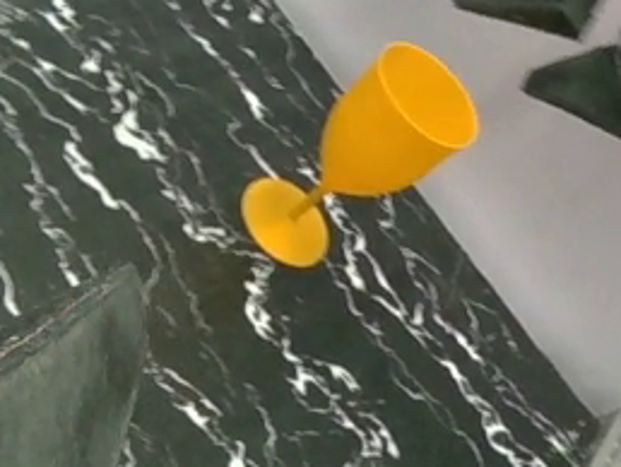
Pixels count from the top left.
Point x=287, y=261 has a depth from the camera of 689 mm.
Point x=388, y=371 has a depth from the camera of 699 mm.
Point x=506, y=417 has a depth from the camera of 753 mm.
